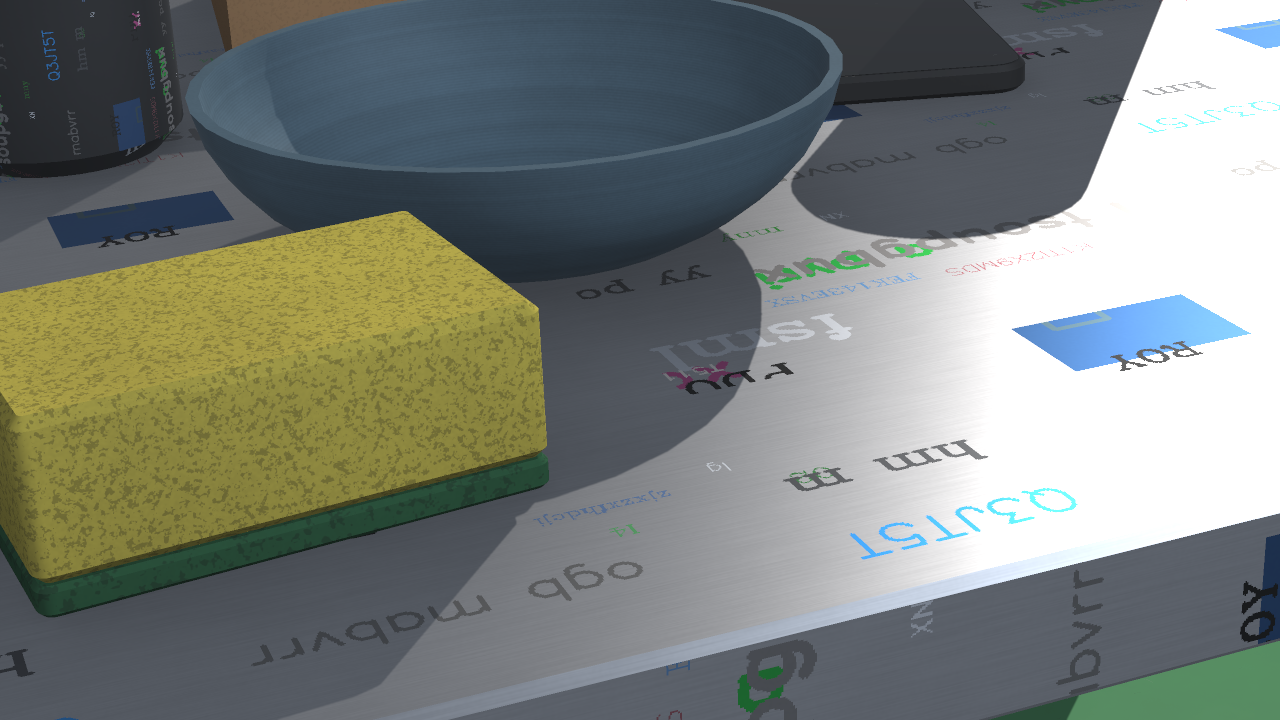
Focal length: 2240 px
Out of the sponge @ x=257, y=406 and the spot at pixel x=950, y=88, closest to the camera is the sponge @ x=257, y=406.
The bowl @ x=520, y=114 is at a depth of 585 millimetres.
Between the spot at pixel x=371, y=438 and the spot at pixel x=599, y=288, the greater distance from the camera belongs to the spot at pixel x=599, y=288.
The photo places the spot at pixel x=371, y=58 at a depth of 580 millimetres.
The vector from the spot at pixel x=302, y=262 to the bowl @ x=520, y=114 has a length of 172 millimetres.
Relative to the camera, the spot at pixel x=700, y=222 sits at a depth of 486 millimetres.
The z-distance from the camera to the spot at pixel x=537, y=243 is 470 millimetres.
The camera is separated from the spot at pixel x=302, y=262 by 422 millimetres.
